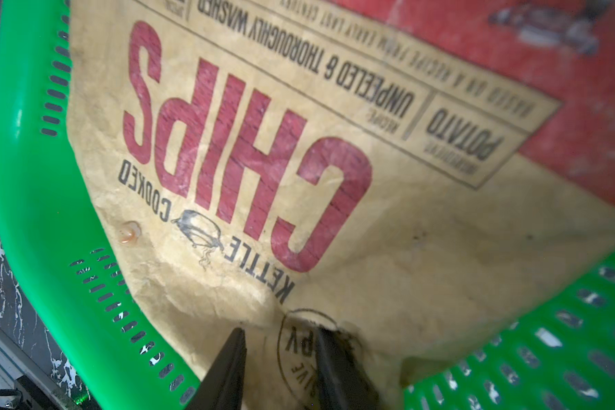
**Robot, is the basket seen at 114,346 under 4cm from your finger tips? Reply YES or NO.**
NO.

